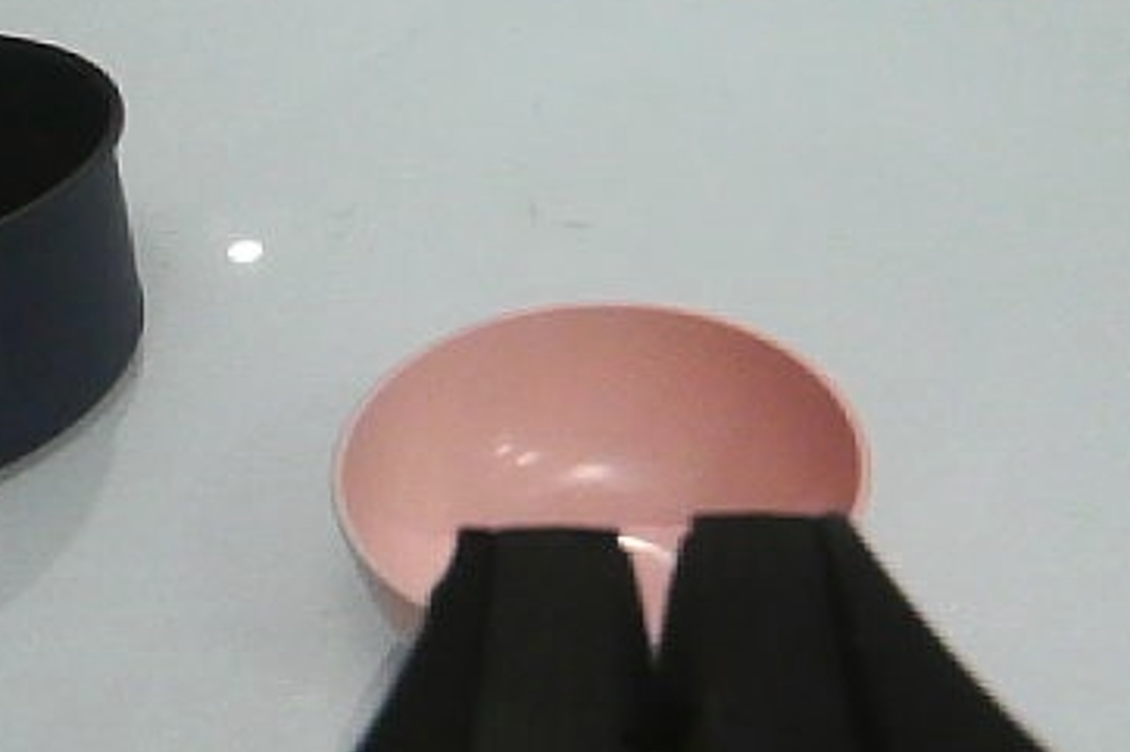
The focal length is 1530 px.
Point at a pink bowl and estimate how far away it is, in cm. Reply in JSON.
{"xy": [632, 422], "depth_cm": 44.0}
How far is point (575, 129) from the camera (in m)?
0.665
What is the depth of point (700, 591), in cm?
10.3
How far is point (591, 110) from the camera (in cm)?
68.0
